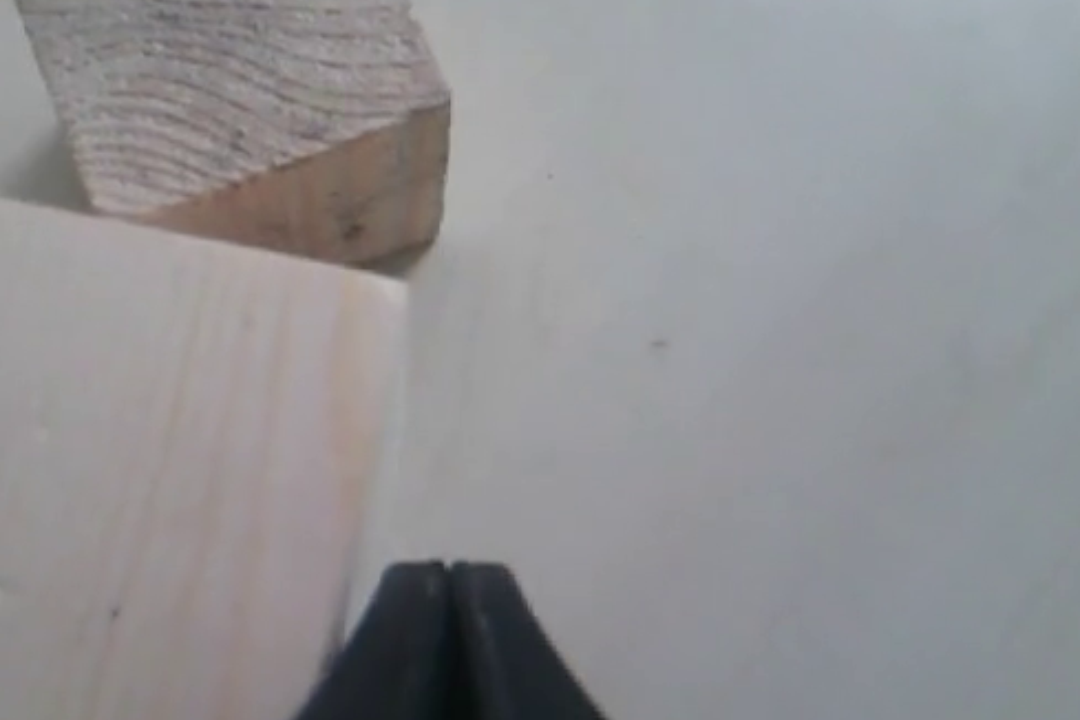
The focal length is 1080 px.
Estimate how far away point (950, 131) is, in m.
0.198
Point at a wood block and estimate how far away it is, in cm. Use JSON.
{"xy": [233, 51], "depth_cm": 14.3}
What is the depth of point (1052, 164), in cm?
19.7
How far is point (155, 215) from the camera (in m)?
0.140
